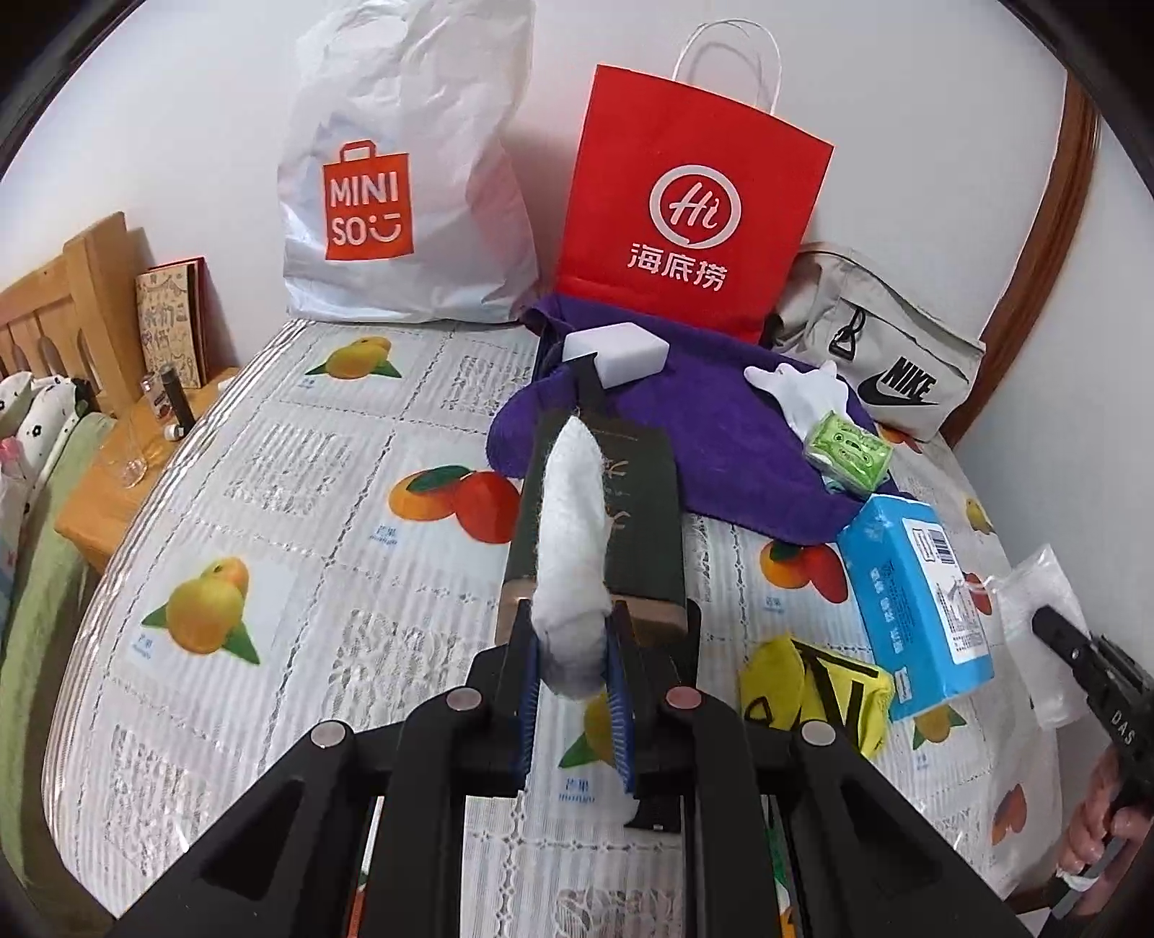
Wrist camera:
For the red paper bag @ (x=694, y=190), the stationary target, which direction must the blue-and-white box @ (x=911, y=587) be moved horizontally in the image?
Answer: left
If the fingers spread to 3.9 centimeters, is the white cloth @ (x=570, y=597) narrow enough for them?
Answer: yes
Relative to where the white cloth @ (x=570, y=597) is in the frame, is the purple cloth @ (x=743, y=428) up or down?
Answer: up
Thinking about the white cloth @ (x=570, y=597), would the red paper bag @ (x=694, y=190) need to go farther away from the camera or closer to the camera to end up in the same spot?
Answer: closer
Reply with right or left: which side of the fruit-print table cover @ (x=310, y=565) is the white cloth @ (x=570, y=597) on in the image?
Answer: right
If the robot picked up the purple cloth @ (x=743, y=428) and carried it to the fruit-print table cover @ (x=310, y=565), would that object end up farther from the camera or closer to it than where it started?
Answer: closer
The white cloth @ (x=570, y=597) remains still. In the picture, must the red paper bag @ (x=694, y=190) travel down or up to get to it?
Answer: down
